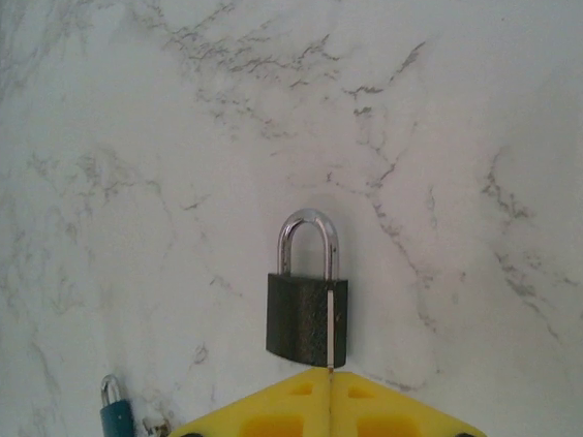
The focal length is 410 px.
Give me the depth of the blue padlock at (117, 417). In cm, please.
~23.1 cm
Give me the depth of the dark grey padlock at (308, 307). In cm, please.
~13.0 cm
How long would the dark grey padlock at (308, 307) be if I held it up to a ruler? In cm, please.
~5.0 cm
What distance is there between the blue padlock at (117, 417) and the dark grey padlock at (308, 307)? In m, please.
~0.174 m
